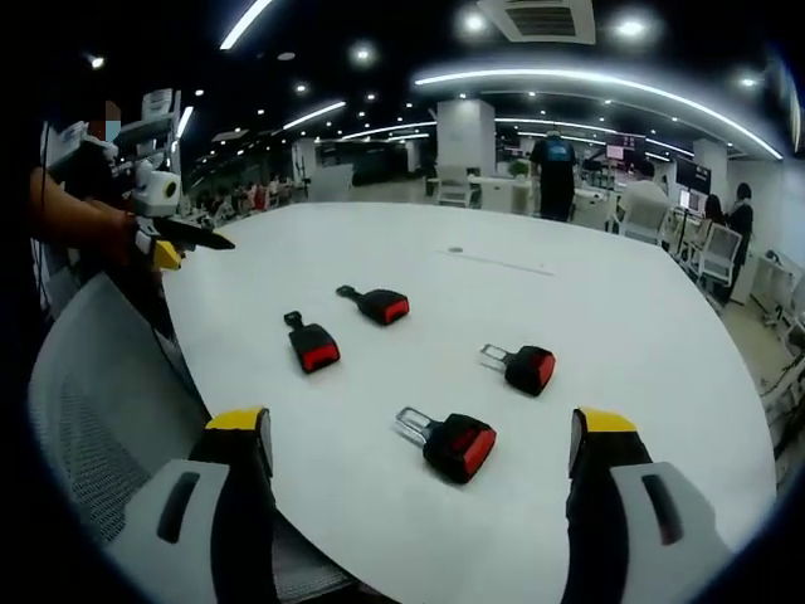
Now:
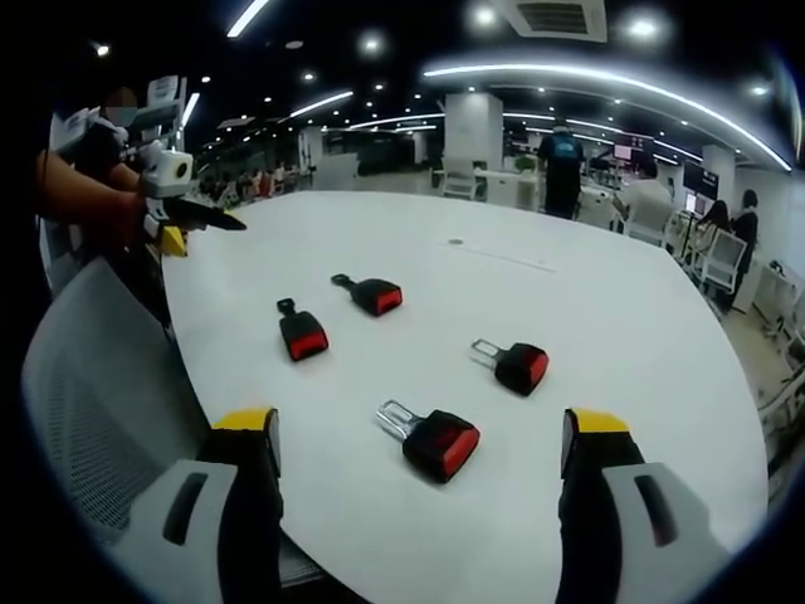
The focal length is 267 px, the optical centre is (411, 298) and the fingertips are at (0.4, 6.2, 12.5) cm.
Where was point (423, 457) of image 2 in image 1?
[444, 459]
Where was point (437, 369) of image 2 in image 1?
[448, 375]
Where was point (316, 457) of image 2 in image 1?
[334, 464]
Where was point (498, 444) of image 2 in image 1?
[513, 444]
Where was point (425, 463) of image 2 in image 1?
[446, 465]
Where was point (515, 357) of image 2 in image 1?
[523, 360]
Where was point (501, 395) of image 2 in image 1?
[512, 397]
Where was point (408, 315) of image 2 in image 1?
[415, 323]
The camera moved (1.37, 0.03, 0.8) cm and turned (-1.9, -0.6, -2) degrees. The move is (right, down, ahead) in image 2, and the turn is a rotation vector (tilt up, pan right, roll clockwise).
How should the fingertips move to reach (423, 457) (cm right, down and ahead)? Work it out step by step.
Match in image 1: (444, 459)
Lens distortion: too large to triangulate
Depth ≈ 17.3 cm
Right of the camera ≈ 0.9 cm
Down from the camera ≈ 11.8 cm
From the fingertips = (right, down, depth) − fingertips = (0.9, 11.8, 17.3) − (0.4, 6.2, 12.5) = (0.5, 5.6, 4.8) cm
Between the fingers? no
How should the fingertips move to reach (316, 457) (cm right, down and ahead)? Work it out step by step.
Match in image 1: (334, 464)
Lens distortion: too large to triangulate
Depth ≈ 19.0 cm
Right of the camera ≈ -8.2 cm
Down from the camera ≈ 13.7 cm
From the fingertips = (right, down, depth) − fingertips = (-8.2, 13.7, 19.0) − (0.4, 6.2, 12.5) = (-8.6, 7.5, 6.5) cm
Between the fingers? no
